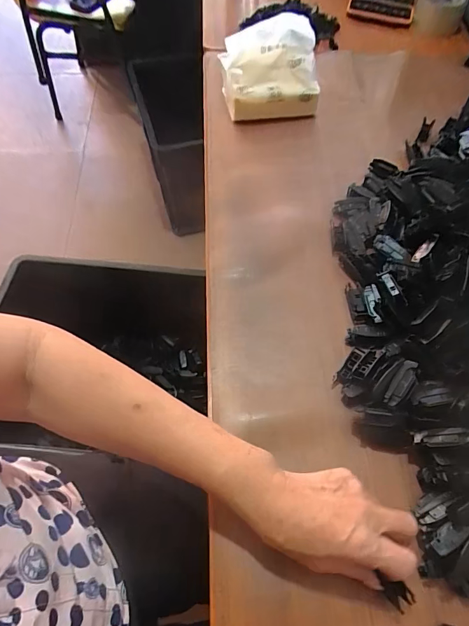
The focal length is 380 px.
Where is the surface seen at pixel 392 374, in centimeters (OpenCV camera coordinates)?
(15.4, 6.0, 35.3)

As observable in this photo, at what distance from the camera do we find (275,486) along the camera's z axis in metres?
0.28

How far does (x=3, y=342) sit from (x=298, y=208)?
38.6cm

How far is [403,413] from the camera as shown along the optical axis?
0.34m

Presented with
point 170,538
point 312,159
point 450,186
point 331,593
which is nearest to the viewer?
point 331,593

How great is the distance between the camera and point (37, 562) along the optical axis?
0.944 ft

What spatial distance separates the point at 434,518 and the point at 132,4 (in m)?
1.61

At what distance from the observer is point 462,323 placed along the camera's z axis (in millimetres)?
364

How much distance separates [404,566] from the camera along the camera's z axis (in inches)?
9.46

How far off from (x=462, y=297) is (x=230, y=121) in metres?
0.45

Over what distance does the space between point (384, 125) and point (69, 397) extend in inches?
25.96

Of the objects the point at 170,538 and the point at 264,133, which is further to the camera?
the point at 264,133

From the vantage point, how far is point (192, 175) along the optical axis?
1.02m

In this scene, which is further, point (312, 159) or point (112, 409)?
point (312, 159)

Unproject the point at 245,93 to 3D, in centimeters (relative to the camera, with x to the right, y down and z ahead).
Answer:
(2.2, -32.1, 61.5)

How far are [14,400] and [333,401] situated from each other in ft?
0.91

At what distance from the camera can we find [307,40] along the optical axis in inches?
23.79

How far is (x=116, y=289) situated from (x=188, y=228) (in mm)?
387

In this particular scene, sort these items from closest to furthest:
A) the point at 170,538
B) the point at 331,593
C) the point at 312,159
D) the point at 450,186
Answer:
the point at 331,593 → the point at 170,538 → the point at 450,186 → the point at 312,159

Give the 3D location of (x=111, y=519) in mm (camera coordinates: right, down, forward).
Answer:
(-132, 224, 406)

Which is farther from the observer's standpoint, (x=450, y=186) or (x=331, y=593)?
(x=450, y=186)

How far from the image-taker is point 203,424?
0.30 meters

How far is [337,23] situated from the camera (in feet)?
2.69
